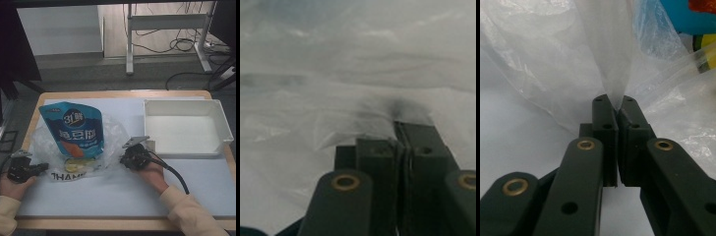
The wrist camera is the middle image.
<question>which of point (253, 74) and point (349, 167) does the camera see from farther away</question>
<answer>point (253, 74)</answer>
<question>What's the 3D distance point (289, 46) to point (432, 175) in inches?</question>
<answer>3.3 inches</answer>
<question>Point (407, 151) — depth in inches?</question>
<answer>3.2 inches</answer>
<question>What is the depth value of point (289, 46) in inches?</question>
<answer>5.4 inches</answer>
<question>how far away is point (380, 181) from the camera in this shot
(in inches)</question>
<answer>3.2 inches</answer>
